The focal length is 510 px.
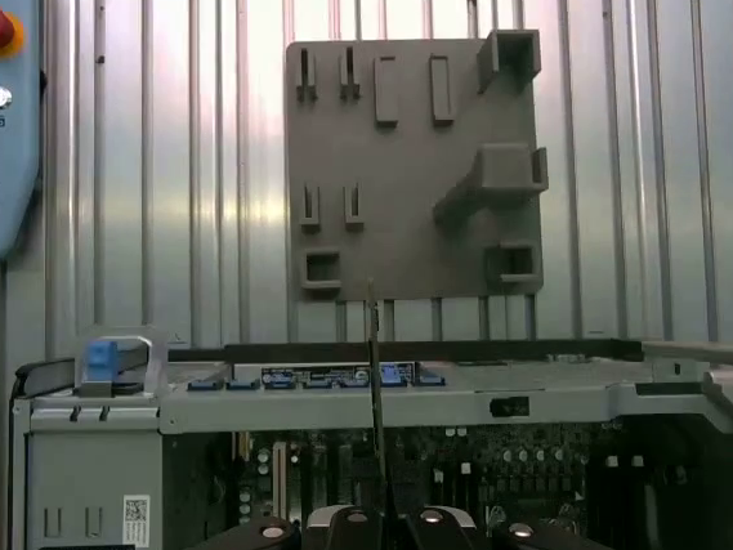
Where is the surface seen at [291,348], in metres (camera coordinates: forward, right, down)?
(0.404, -0.059, 0.058)

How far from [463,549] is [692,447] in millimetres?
336

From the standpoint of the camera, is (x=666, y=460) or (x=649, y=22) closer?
(x=666, y=460)

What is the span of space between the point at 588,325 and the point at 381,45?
11.43 inches

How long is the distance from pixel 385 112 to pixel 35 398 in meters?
0.314

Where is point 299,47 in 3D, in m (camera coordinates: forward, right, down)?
(0.425, -0.056, -0.189)

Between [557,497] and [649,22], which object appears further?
[649,22]

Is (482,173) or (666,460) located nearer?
(482,173)

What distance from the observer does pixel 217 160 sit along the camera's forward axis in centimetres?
42.5

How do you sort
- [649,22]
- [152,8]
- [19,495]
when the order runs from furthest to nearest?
[649,22]
[152,8]
[19,495]

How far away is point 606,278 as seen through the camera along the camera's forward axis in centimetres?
43.4

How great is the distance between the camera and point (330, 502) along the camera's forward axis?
389 mm

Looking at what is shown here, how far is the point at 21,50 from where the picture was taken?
1.263 ft

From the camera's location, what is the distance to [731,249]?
1.453 feet

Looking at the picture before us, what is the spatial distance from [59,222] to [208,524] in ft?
0.878

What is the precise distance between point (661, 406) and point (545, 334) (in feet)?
0.507

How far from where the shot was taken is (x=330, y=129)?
423 millimetres

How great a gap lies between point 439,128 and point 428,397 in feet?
0.837

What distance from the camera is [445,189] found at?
42.4cm

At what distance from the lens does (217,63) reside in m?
0.430

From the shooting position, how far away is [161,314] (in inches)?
16.15

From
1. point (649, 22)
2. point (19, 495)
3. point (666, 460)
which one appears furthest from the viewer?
point (649, 22)

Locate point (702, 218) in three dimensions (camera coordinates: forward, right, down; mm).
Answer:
(443, 288, -49)
